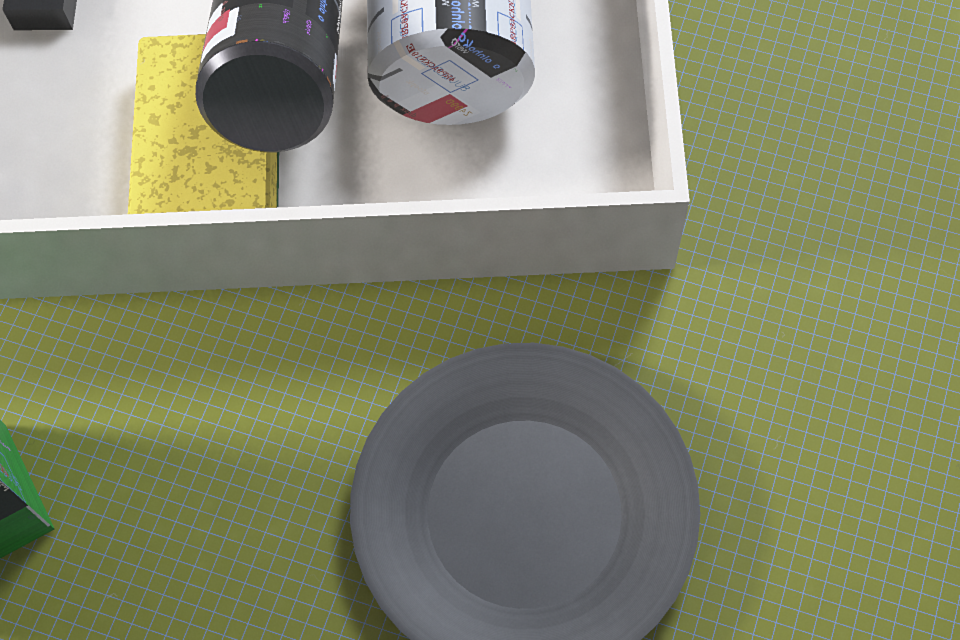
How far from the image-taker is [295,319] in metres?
0.760

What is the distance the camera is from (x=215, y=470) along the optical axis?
28.66 inches

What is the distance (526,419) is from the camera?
0.730 metres

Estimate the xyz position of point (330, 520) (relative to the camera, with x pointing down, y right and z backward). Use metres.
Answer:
(0.099, -0.074, -0.716)

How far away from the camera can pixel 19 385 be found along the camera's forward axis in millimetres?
749

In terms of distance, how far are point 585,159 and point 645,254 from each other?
73 mm

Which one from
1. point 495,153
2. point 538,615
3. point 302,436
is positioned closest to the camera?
point 538,615

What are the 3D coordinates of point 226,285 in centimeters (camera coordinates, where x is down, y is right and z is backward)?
(-1.8, -13.4, -76.4)

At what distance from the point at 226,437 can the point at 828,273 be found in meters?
0.324

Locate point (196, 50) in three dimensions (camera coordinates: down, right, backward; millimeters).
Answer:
(-146, -154, -788)

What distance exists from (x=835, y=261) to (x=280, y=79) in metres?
0.305

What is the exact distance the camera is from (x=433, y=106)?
0.776 m

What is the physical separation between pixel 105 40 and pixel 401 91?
7.48 inches

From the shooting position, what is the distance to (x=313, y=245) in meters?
0.725

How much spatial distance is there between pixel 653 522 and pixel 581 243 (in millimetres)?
144

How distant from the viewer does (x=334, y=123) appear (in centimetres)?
80.3

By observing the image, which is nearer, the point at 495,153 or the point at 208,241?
the point at 208,241

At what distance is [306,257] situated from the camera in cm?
73.7

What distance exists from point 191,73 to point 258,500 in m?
0.235

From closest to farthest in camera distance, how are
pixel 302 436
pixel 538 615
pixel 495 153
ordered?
pixel 538 615 → pixel 302 436 → pixel 495 153

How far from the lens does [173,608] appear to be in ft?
2.299

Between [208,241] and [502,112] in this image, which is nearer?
[208,241]

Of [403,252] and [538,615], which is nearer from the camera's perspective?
[538,615]
